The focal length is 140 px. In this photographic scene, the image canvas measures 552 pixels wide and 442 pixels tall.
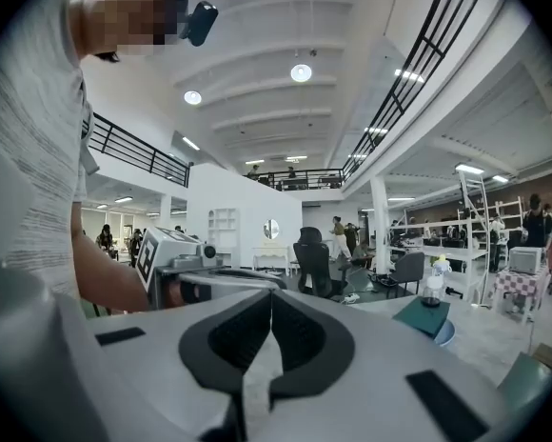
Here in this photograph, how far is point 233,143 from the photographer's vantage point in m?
6.083

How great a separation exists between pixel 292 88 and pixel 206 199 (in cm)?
458.8

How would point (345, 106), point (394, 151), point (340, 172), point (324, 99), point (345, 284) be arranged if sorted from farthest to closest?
point (340, 172) > point (324, 99) > point (345, 106) > point (394, 151) > point (345, 284)

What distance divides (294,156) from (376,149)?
14.528ft

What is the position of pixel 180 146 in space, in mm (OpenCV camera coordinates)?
(-3622, -2827, 4447)

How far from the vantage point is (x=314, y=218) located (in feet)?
18.795

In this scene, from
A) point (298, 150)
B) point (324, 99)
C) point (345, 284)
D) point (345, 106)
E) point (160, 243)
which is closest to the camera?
point (160, 243)

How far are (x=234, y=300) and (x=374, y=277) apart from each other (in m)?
3.617

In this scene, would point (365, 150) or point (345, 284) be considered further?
point (365, 150)

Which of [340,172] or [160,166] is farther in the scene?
[340,172]

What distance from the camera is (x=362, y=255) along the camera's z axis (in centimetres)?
416.4

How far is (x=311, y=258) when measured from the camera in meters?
1.590

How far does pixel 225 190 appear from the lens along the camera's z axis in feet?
14.268

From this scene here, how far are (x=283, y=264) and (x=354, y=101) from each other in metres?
4.854

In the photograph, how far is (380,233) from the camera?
9.557 feet

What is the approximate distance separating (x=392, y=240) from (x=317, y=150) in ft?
17.553

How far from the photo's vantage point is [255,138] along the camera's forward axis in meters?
5.869

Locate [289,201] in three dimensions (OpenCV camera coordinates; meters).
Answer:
(0.412, -0.585, 4.229)

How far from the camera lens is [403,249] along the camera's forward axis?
2117mm

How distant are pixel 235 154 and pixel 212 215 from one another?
13.070 feet

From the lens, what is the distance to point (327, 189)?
214.35 inches

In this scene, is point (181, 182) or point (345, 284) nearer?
point (345, 284)

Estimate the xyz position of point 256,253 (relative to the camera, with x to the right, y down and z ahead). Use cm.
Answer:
(-55.6, 93.7, 399.8)
